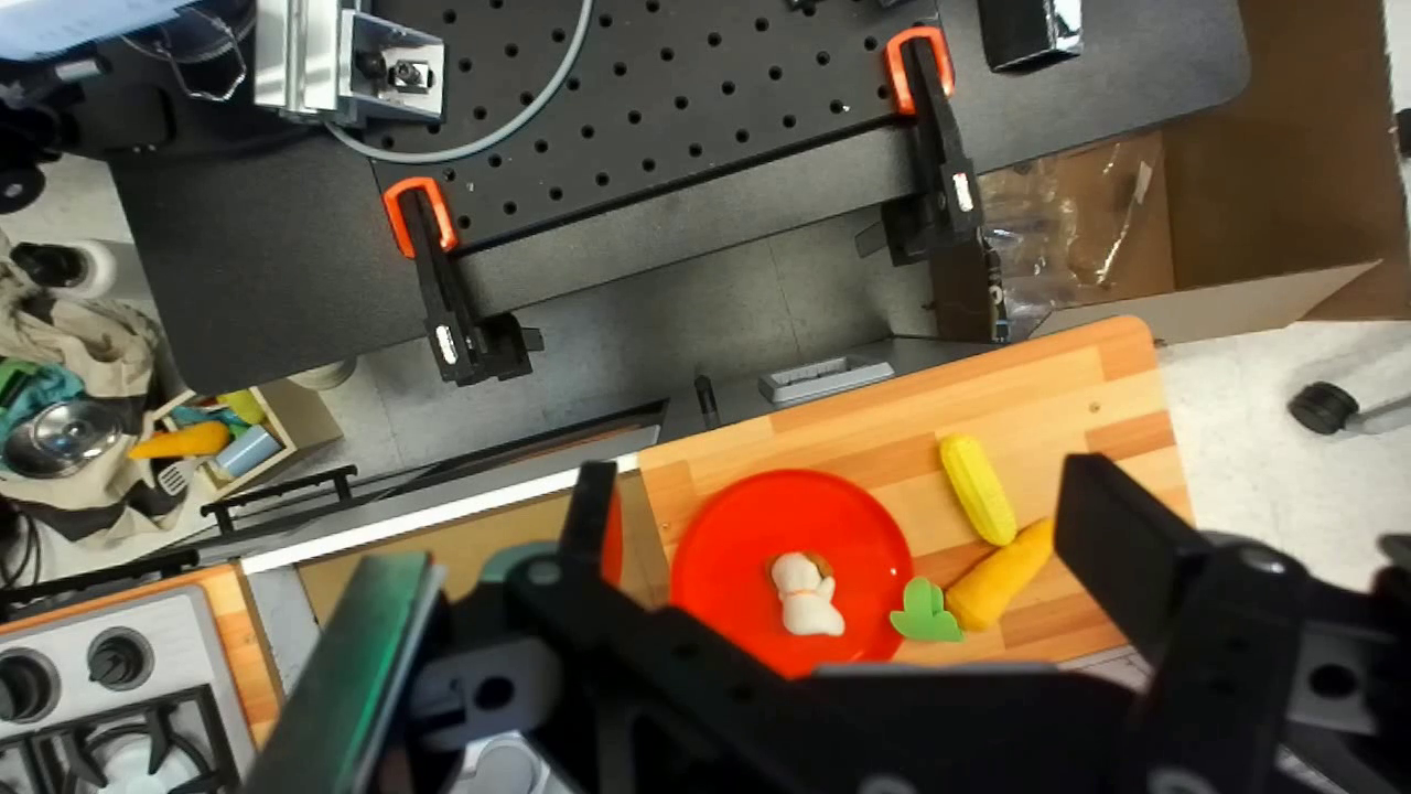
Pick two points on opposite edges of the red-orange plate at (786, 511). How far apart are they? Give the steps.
Actual span ~ 17.6 cm
Edges: (706, 506), (893, 628)
Span in the image = sqrt((893 - 706)**2 + (628 - 506)**2) = 223 px
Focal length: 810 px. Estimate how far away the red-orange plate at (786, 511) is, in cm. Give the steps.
Distance from the camera = focal length * actual span / span in the image = 810 * 17.6 / 223 = 63.9 cm
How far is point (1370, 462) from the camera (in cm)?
118.2
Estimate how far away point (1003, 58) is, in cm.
44.4
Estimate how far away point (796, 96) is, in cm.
45.1
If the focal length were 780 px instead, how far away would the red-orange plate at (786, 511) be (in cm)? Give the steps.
Distance from the camera = focal length * actual span / span in the image = 780 * 17.6 / 223 = 61.6 cm
